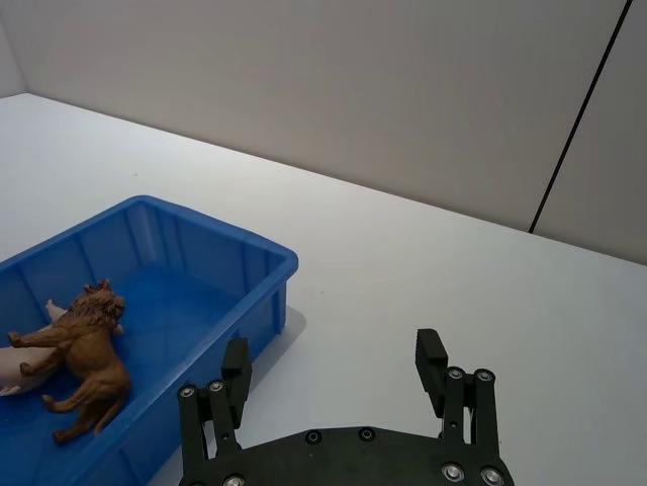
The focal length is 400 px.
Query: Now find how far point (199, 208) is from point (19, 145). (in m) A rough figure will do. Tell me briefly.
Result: The real-world distance between point (19, 145) and point (199, 208) is approximately 0.36 m.
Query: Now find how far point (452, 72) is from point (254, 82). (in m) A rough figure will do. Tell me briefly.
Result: The real-world distance between point (254, 82) and point (452, 72) is approximately 0.27 m.
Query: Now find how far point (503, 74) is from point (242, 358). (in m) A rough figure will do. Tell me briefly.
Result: The real-world distance between point (242, 358) and point (503, 74) is approximately 0.41 m.
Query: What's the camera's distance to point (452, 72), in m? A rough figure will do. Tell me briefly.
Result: Seen from the camera, point (452, 72) lies at a depth of 0.44 m.
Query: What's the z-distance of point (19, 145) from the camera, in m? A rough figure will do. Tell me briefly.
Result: Relative to the camera, point (19, 145) sits at a depth of 0.62 m.
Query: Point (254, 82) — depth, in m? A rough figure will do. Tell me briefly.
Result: Along the camera's viewing axis, point (254, 82) is 0.56 m out.
